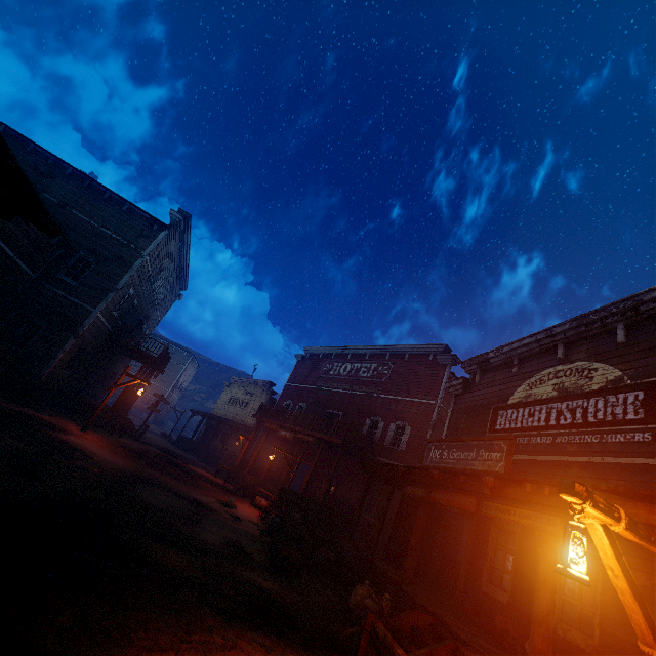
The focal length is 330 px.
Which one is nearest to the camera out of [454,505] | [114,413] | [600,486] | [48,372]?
[600,486]

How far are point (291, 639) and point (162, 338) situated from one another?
51.1 m

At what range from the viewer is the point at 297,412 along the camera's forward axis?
22.2m

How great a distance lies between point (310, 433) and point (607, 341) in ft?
50.9

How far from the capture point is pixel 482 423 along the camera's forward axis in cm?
1129

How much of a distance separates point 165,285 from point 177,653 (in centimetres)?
2520

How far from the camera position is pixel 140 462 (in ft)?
46.2

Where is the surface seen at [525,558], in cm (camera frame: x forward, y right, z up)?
(757, 456, -531)

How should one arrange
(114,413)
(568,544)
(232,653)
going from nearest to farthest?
1. (568,544)
2. (232,653)
3. (114,413)

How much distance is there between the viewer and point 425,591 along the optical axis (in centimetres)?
852

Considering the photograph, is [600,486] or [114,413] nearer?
[600,486]

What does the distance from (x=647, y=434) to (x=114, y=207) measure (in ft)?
76.8

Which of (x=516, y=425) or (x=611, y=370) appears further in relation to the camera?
(x=516, y=425)

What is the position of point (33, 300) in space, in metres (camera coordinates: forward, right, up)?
(15.73, -14.13, 1.30)

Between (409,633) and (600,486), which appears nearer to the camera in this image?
(600,486)

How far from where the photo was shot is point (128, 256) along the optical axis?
58.7 ft

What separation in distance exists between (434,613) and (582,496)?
5.83 metres

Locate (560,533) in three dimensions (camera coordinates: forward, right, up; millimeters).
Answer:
(5102, 3611, -3196)

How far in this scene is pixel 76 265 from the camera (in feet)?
80.9

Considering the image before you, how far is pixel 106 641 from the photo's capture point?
3.39 metres

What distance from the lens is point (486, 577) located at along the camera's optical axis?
8.26 metres

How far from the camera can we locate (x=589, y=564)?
12758mm

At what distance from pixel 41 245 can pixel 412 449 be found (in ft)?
68.8
